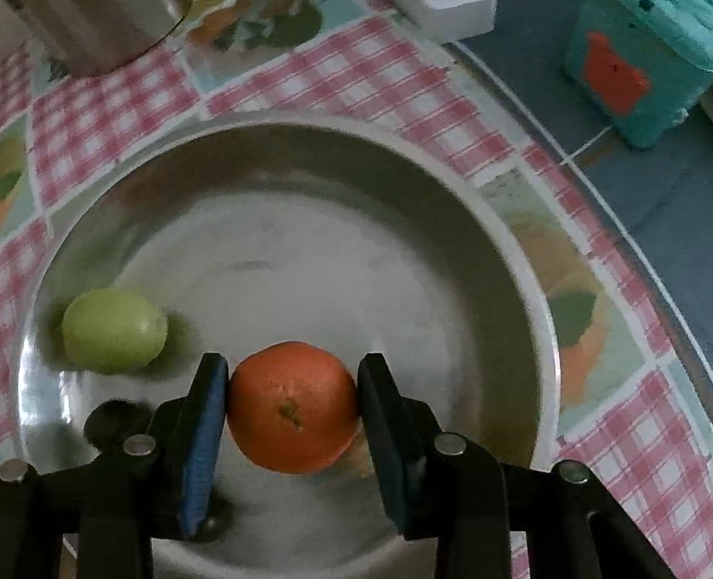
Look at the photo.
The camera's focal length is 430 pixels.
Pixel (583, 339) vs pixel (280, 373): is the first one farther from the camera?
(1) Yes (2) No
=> 1
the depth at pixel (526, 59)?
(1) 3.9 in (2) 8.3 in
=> 2
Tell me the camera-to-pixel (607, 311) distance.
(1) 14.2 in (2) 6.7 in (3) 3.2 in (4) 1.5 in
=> 2
